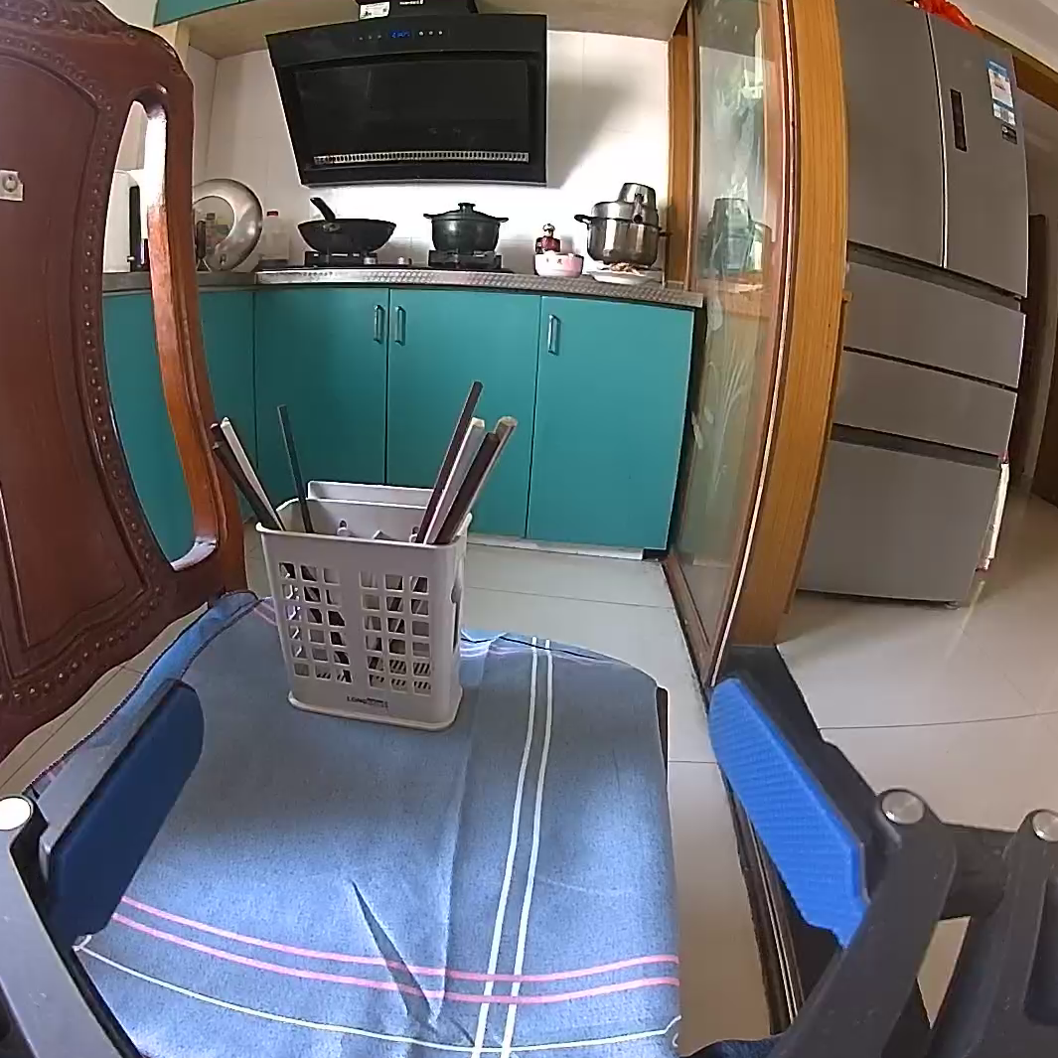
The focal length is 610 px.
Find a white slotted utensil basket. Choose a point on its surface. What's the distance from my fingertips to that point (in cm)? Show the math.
Where the fingertips would meet: pixel (463, 675), depth: about 12.9 cm
White slotted utensil basket: pixel (376, 624), depth: about 41.6 cm
Forward = object depth - fingertip depth = 41.6 - 12.9 = 28.7 cm
Right of the fingertips: about -5.8 cm
Down from the fingertips: about 4.5 cm
Distance = sqrt(forward^2 + right^2 + down^2) = sqrt(28.7^2 + (-5.8)^2 + 4.5^2) = 29.6 cm
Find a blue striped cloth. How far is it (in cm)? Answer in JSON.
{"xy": [410, 857], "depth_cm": 31.2}
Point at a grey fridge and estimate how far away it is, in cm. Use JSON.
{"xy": [927, 341], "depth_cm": 125.4}
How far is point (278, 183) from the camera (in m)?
2.001
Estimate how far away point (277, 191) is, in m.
2.009
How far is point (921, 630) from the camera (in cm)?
137.7
